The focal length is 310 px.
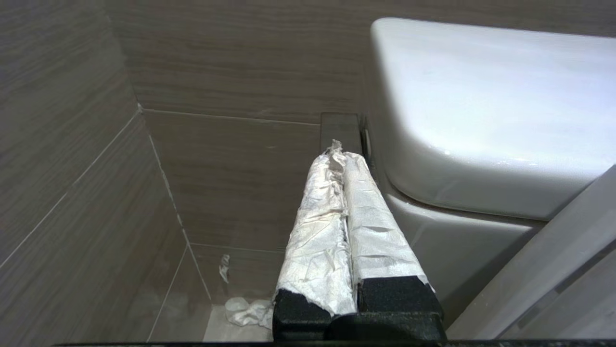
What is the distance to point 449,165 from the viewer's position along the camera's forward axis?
0.12m

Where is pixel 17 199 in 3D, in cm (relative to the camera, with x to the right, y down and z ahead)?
(-25.2, 1.9, 26.7)

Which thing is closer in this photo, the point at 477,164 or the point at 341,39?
the point at 477,164

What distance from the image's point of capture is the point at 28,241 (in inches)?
11.05

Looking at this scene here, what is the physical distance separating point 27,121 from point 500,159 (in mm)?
358

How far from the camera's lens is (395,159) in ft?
0.43

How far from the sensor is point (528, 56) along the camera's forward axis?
0.19 metres

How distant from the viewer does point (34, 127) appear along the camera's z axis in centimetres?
27.9

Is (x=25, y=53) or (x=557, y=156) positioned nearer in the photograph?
(x=557, y=156)

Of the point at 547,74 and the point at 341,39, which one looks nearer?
the point at 547,74

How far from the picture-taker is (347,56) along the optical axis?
14.72 inches

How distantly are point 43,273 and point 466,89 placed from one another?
39.0 cm

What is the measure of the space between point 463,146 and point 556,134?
43 millimetres

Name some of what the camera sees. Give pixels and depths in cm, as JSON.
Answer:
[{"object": "cistern", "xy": [490, 116], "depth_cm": 13.3}]

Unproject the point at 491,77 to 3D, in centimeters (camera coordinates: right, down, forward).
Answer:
(9.5, -5.2, 16.0)

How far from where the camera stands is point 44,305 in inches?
11.91

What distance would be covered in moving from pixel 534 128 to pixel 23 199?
377mm

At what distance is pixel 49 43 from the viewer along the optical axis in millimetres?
289
